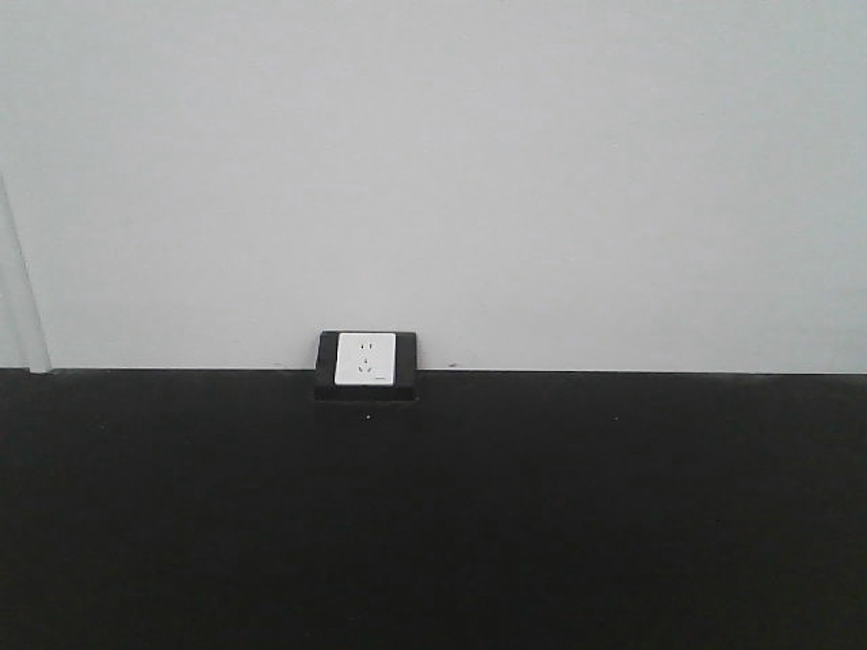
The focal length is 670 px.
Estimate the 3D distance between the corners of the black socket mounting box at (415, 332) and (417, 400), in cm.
11.1
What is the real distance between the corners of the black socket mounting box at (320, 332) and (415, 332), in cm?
14.5
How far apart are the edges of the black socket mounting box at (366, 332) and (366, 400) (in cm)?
10.7
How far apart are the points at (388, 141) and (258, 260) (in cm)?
25.8
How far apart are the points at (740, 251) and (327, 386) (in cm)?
63.4
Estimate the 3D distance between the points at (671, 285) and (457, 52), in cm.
45.7
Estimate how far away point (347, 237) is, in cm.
96.3
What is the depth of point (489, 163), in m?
0.915
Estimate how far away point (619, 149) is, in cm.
90.9
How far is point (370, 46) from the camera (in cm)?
85.5
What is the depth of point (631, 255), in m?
0.967
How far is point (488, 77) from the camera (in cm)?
87.2
